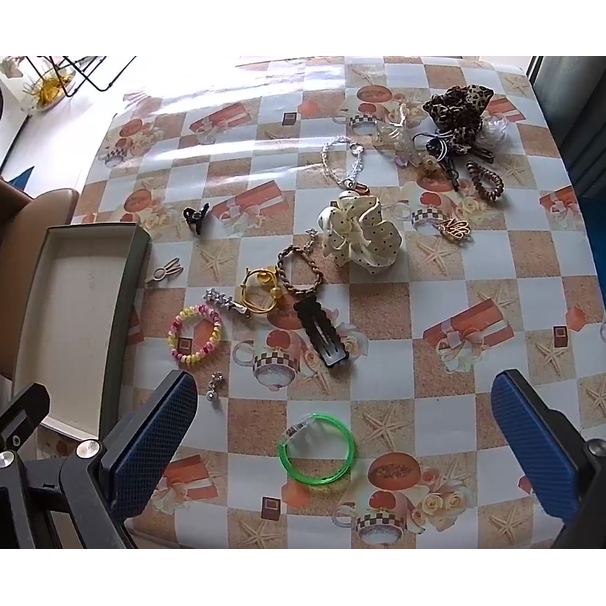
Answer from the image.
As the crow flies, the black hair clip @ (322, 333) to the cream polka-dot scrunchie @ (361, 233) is four inches.
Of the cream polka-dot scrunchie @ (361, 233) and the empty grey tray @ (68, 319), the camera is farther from the empty grey tray.
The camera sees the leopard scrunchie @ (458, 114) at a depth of fifteen inches.
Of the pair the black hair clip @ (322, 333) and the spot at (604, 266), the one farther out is the spot at (604, 266).
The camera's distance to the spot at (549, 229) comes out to fourteen inches.
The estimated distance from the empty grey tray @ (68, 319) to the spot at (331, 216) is sixteen inches.
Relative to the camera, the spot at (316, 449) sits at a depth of thirteen inches.
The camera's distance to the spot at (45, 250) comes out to eighteen inches.
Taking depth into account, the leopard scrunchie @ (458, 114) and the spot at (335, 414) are sixteen inches apart.
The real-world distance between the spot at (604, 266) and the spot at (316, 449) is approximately twenty-three inches.
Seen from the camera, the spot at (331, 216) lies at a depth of fourteen inches.
